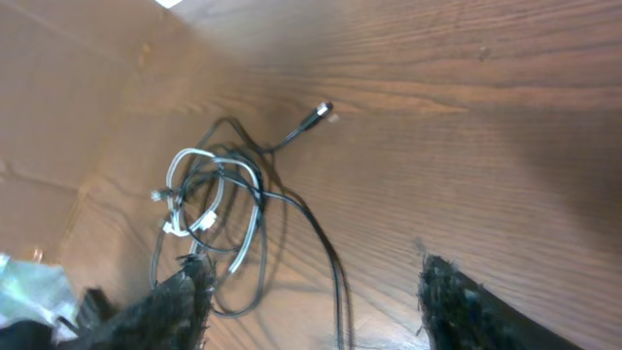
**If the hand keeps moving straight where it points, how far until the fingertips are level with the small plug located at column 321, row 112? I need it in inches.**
11.1

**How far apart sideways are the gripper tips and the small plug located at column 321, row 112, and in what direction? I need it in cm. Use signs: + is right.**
+1.3

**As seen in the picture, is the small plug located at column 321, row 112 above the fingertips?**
yes

